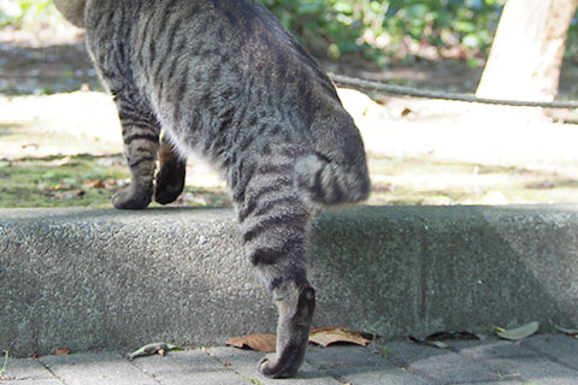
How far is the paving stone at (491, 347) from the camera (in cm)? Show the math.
Opposite edges: (454, 350), (530, 348)
Physical size ≈ 27.4 cm
Size in pixels = √((530 − 454)² + (350 − 348)²) = 76 px
Focal length ≈ 890 px
Distance from the camera = focal length × physical size ÷ size in pixels = 890 × 27.4 ÷ 76 = 320.9 cm
